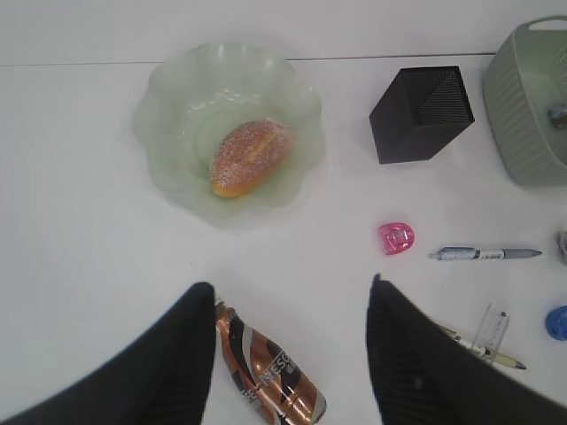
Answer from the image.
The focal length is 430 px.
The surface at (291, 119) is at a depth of 54.4 centimetres.
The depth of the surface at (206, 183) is 51.2 centimetres.
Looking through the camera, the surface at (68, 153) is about 51.3 centimetres away.
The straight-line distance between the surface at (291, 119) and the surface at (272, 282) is 20.2 centimetres.
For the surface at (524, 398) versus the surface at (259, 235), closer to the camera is the surface at (524, 398).
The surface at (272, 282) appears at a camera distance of 49.9 centimetres.
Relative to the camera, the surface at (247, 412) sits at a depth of 45.5 centimetres.
